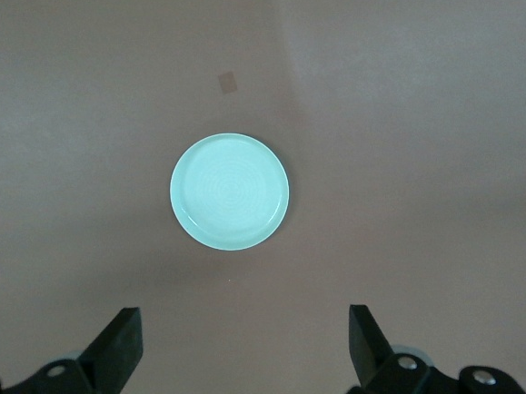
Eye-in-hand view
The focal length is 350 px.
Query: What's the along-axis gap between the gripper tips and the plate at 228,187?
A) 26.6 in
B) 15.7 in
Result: B
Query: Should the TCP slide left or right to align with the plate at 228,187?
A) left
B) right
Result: A
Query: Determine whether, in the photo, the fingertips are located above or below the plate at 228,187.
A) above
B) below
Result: B
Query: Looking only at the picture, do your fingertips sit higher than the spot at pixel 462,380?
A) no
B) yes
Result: B
